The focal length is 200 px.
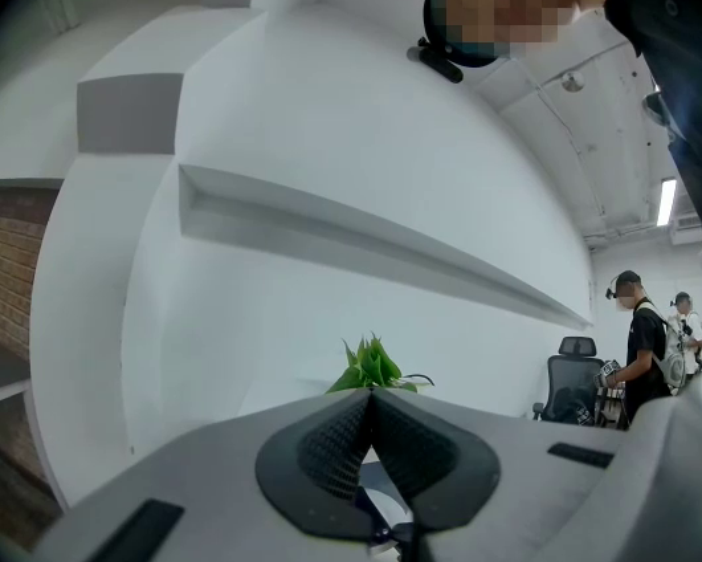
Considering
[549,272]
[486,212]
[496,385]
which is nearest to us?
[486,212]

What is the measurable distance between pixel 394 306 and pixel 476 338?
1.913 ft

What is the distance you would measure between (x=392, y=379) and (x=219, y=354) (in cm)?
52.9

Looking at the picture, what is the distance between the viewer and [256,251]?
0.621 m

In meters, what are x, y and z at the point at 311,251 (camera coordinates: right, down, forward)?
(-0.135, -0.103, 0.687)

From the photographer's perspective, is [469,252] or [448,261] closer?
[469,252]

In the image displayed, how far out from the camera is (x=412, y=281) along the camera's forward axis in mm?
830

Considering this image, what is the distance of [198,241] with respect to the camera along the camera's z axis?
0.556 metres

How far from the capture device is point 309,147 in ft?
1.797

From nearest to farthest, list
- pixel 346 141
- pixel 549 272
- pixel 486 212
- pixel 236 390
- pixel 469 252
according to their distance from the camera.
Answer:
1. pixel 236 390
2. pixel 346 141
3. pixel 469 252
4. pixel 486 212
5. pixel 549 272

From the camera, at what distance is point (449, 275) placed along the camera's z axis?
3.020 feet

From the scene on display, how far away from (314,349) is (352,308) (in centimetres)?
19.7

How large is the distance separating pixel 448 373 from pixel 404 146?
40.65 inches

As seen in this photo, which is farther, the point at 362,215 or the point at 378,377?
the point at 362,215

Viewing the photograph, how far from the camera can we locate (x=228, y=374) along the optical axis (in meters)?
0.531

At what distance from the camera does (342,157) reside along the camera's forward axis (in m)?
0.585

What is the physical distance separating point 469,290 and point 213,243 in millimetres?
1156

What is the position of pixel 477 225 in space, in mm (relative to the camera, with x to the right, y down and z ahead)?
(571, -260, 795)

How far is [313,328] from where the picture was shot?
2.137 ft

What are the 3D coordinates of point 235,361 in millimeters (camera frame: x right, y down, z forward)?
(-358, 239, 546)

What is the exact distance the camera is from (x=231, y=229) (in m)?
0.599

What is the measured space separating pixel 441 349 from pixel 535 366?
50.72 inches

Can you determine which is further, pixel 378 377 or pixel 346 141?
pixel 346 141
